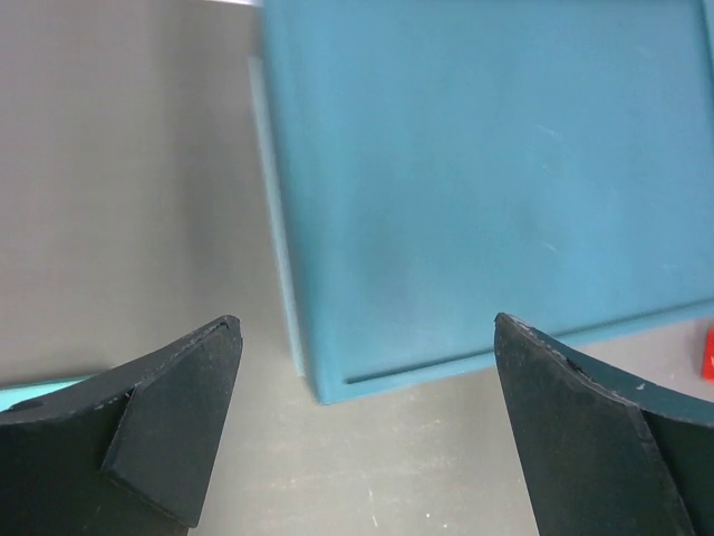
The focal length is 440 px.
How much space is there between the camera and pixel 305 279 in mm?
228

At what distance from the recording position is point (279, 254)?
385mm

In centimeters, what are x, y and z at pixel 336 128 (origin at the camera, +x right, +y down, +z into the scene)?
(-1.4, -7.6, 23.8)

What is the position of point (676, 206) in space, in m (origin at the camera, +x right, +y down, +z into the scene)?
(0.217, -0.043, 0.298)

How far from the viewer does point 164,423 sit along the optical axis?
0.313ft

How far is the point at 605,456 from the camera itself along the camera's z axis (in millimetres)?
79

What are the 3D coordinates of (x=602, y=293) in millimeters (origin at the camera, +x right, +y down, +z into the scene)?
(155, 16, 279)

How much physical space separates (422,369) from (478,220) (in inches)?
3.66

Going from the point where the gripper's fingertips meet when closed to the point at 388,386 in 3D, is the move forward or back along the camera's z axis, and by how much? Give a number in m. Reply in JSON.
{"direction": "forward", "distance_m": 0.087}

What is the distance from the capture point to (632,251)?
0.941ft

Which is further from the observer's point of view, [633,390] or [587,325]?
[587,325]

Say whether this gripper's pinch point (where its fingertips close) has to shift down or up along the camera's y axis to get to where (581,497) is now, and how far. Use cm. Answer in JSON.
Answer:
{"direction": "down", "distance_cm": 2.7}

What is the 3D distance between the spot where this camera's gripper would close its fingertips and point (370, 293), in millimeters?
91

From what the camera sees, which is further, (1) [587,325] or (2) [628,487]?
(1) [587,325]

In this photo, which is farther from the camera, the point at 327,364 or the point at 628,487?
the point at 327,364

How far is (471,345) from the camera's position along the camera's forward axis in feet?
0.832

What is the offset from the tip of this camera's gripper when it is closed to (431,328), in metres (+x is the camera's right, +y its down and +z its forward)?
(0.038, 0.015, 0.099)

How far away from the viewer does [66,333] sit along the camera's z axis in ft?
1.113

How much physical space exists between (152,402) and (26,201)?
340mm

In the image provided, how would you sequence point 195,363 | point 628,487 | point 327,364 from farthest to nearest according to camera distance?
point 327,364 > point 195,363 > point 628,487

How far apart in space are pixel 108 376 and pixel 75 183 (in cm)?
32.1

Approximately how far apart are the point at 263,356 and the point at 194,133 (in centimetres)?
20.1

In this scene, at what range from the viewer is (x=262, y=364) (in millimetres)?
377

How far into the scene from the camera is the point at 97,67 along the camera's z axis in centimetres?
35.4

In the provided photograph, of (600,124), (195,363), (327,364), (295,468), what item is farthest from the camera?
(295,468)

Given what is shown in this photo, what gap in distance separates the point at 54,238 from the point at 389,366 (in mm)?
288

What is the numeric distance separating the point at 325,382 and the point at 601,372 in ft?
0.512
